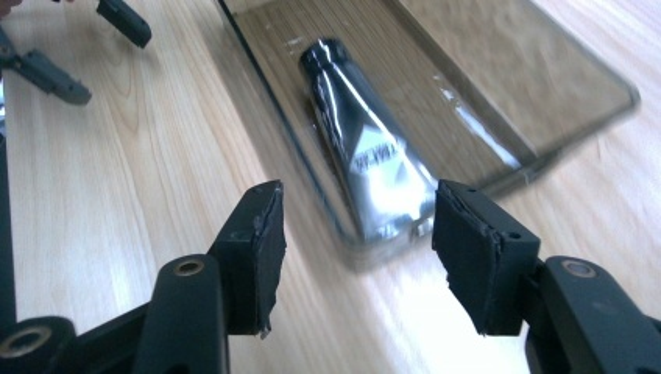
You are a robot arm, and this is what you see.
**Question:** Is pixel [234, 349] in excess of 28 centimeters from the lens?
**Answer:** Nope

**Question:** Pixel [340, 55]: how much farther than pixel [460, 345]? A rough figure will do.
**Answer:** Just about 4 centimeters.

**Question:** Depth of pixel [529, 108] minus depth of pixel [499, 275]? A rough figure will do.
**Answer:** Something like 16 centimeters.

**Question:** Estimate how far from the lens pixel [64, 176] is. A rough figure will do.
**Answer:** Roughly 25 centimeters from the viewpoint.

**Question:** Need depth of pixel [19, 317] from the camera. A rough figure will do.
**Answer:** The depth is 21 centimeters.

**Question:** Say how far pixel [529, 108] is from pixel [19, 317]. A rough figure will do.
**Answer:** Approximately 36 centimeters.

